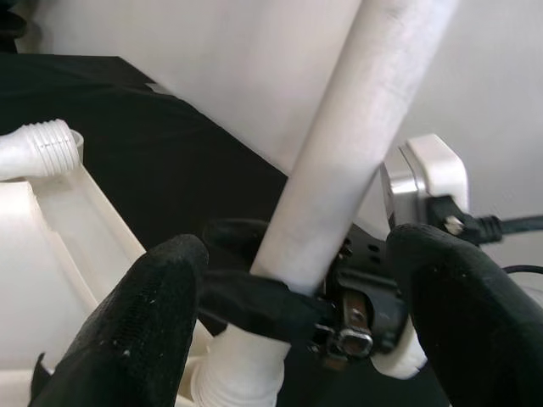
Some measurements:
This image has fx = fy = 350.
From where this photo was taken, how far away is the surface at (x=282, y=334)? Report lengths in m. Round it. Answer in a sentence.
It's roughly 0.14m from the lens.
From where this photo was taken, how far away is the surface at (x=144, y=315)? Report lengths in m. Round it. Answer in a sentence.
It's roughly 0.06m from the lens.
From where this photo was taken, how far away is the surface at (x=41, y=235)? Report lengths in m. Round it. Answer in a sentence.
It's roughly 0.28m from the lens.
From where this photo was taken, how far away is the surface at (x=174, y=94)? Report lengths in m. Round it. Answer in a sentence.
It's roughly 0.70m from the lens.
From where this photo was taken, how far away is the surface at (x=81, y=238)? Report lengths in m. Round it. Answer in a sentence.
It's roughly 0.33m from the lens.
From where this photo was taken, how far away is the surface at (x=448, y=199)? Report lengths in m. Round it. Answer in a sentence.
It's roughly 0.14m from the lens.
